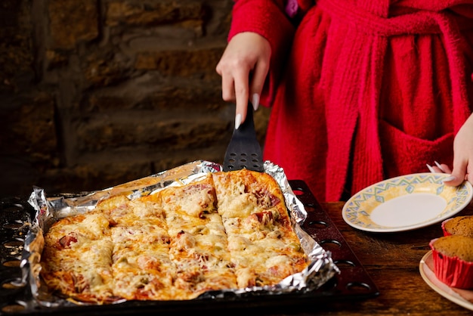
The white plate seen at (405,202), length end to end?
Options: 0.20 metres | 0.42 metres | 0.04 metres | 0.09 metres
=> 0.20 metres
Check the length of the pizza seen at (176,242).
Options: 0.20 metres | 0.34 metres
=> 0.34 metres
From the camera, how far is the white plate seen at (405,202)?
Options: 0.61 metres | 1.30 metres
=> 1.30 metres
